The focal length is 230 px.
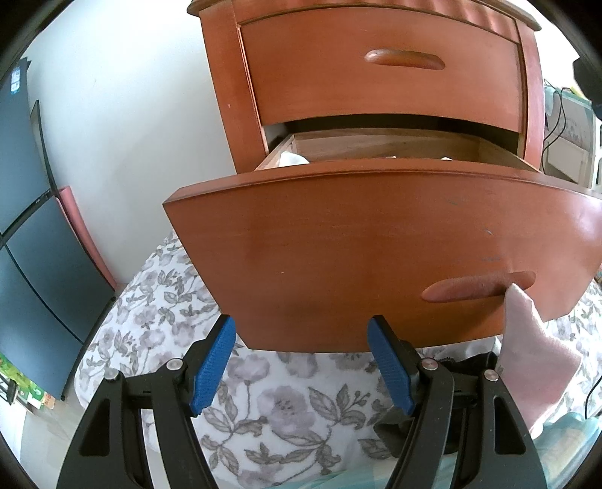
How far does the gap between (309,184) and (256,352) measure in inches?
11.35

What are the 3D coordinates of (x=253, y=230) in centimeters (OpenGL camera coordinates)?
(-1.8, 1.1, -8.9)

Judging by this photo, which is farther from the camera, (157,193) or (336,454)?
(157,193)

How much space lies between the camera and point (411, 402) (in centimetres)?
5.7

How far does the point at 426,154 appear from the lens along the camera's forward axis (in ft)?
1.044

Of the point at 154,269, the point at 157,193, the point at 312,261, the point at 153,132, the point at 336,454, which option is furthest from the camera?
the point at 157,193

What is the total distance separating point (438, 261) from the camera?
3.41 inches

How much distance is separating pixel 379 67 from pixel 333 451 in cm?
42.6

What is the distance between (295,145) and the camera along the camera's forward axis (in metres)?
0.339

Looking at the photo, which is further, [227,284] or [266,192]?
[227,284]

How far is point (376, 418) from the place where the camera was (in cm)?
20.8

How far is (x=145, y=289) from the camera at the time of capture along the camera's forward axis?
454 millimetres

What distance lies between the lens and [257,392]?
10.16 inches

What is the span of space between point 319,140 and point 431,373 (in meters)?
0.360

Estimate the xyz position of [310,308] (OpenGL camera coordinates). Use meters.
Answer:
(0.006, -0.026, -0.118)

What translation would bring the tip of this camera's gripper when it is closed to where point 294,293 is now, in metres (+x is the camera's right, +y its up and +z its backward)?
(-0.003, 0.018, 0.018)

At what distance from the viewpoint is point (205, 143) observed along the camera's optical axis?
2.022ft

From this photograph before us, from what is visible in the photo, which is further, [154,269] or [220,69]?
[154,269]

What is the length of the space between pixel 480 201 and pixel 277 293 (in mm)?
100

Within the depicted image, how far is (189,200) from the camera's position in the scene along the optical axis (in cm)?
8.5

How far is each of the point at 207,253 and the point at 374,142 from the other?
13.15 inches

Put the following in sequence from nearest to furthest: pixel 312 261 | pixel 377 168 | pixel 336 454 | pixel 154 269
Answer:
pixel 377 168 < pixel 312 261 < pixel 336 454 < pixel 154 269

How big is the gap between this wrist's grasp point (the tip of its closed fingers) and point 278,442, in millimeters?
196

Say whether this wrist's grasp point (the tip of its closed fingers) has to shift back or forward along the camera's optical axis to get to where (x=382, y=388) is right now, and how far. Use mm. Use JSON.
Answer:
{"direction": "forward", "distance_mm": 104}

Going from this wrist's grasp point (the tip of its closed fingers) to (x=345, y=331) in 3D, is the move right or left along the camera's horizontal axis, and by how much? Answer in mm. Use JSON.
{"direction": "right", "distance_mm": 27}

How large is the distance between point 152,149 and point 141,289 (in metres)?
0.516

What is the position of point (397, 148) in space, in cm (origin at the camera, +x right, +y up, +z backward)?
(15.9, 18.1, -32.3)
